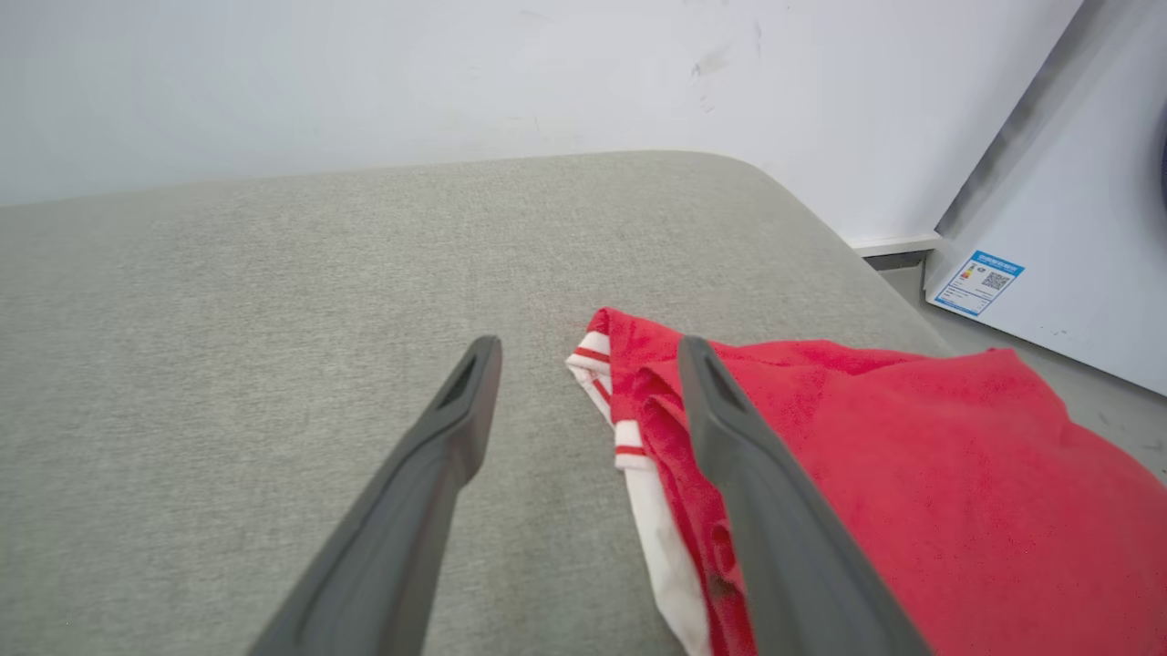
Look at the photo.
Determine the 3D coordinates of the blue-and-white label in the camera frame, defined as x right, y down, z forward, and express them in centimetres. (64.7, -7.3, 68.9)
